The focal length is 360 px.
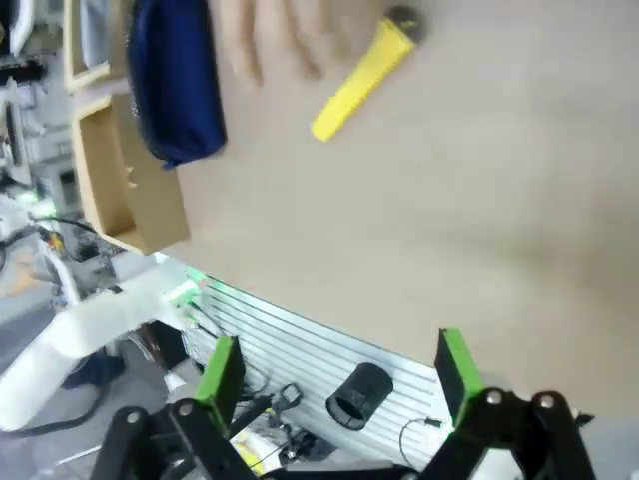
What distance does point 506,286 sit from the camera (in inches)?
10.94

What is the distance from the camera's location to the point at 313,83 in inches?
12.44

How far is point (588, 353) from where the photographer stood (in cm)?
24.4

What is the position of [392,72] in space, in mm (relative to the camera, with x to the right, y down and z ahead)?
(60, -143, 267)

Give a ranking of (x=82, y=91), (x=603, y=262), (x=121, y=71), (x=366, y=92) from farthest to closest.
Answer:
1. (x=82, y=91)
2. (x=121, y=71)
3. (x=366, y=92)
4. (x=603, y=262)

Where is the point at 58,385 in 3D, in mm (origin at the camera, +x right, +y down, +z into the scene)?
(-592, 314, 618)

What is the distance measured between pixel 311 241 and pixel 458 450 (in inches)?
12.94

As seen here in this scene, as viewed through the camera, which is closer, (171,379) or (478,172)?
(478,172)

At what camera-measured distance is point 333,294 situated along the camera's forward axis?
0.41 meters

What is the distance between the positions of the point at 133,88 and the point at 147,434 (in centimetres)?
37.8

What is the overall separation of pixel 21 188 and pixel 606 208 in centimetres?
314.1

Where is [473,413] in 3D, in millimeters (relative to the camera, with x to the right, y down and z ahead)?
(44, 48, 88)

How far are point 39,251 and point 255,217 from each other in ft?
10.13

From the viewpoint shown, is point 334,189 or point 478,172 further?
point 334,189

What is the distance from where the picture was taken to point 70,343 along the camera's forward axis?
0.62m

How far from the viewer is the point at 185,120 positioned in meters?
0.38

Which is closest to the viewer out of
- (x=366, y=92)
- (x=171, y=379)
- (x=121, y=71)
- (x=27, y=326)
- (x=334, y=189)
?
(x=366, y=92)

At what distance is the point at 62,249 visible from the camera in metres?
1.99

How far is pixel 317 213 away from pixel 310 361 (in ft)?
1.45

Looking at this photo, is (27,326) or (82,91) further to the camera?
(27,326)

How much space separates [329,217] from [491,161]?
0.568 feet

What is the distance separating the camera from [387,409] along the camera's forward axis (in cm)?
63.0

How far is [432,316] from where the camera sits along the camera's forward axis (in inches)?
13.20
